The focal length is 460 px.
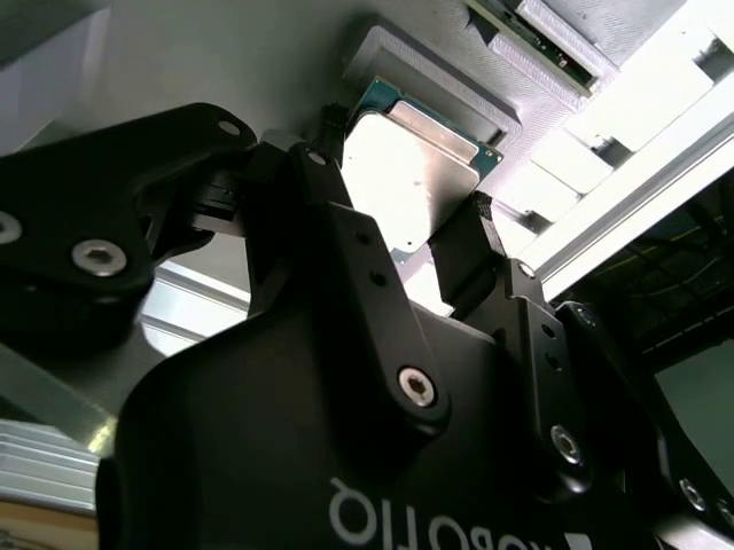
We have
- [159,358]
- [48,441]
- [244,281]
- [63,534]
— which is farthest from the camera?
[63,534]

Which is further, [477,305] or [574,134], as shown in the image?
[574,134]

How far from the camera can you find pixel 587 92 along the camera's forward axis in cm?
12.3

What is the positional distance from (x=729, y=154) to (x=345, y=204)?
163mm

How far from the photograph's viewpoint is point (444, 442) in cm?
7.4

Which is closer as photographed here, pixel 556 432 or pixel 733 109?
pixel 556 432

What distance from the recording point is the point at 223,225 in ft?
0.390

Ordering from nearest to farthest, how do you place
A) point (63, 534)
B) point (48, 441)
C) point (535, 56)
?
point (535, 56) < point (48, 441) < point (63, 534)

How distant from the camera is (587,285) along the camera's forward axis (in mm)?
1229

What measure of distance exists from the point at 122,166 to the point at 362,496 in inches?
2.66

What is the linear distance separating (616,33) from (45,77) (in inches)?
6.65

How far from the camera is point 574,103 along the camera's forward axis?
0.129 meters

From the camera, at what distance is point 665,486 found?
87mm

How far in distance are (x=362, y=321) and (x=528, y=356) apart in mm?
40

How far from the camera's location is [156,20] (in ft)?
0.454

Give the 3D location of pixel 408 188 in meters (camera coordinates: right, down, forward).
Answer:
(0.015, -0.028, 0.152)

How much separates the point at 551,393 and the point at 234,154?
84 mm

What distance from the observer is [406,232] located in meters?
0.164

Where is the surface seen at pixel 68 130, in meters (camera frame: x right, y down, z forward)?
(-0.109, -0.053, 0.165)

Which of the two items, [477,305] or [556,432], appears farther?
[477,305]

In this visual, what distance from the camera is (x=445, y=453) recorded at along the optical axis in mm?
72

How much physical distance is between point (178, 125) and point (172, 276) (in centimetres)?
14.5

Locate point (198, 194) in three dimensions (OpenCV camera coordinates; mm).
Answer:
(-39, -19, 108)
